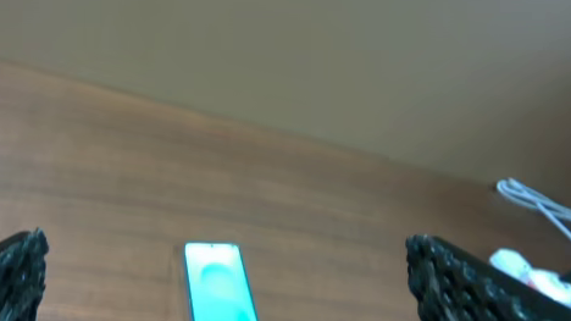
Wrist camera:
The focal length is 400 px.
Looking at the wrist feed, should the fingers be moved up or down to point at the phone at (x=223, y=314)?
down
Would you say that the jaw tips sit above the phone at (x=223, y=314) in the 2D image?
yes
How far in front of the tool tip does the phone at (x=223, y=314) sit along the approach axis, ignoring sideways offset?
198 millimetres
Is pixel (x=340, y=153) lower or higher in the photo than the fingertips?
higher
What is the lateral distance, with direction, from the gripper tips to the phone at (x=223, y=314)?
left by 10 millimetres
